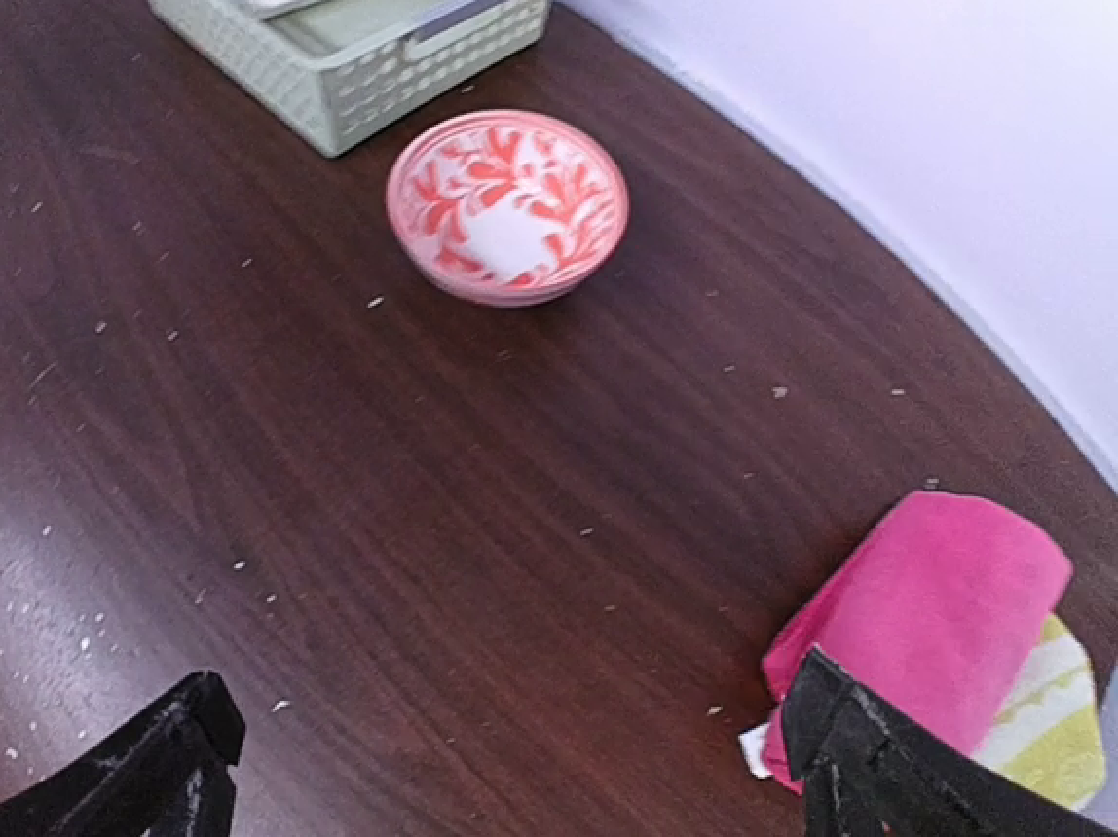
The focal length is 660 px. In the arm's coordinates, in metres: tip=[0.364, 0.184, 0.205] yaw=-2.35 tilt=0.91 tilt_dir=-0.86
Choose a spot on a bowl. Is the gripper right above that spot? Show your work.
Bowl: pixel (505, 199)
Going straight down, the gripper lands at: (469, 700)
Error right in the image ≈ 0.017 m
Error up in the image ≈ 0.256 m
Image right, in the arm's axes = (cos(yaw), sin(yaw)) = (cos(-2.35), sin(-2.35)) = (-0.703, -0.711)
Image up, in the arm's axes = (-sin(yaw), cos(yaw)) = (0.711, -0.703)
Move = error right * image right + error up * image up = 0.017 * (-0.703, -0.711) + 0.256 * (0.711, -0.703) = (0.170, -0.192) m
Goal = tip + move = (0.364, 0.184) + (0.170, -0.192) = (0.534, -0.008) m
Distance to move = sqrt(0.170^2 + (-0.192)^2) = 0.256 m
Lined up (within 0.02 m)? 0.256 >= 0.02, so no
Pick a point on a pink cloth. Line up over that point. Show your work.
Pink cloth: pixel (933, 612)
Going straight down, the gripper lands at: (469, 700)
Error right in the image ≈ 0.195 m
Error up in the image ≈ 0.017 m
Image right, in the arm's axes = (cos(yaw), sin(yaw)) = (cos(-2.35), sin(-2.35)) = (-0.703, -0.711)
Image up, in the arm's axes = (-sin(yaw), cos(yaw)) = (0.711, -0.703)
Move = error right * image right + error up * image up = 0.195 * (-0.703, -0.711) + 0.017 * (0.711, -0.703) = (-0.125, -0.151) m
Goal = tip + move = (0.364, 0.184) + (-0.125, -0.151) = (0.239, 0.033) m
Distance to move = sqrt((-0.125)^2 + (-0.151)^2) = 0.196 m
Lined up before the move (within 0.02 m)? 0.196 >= 0.02, so no
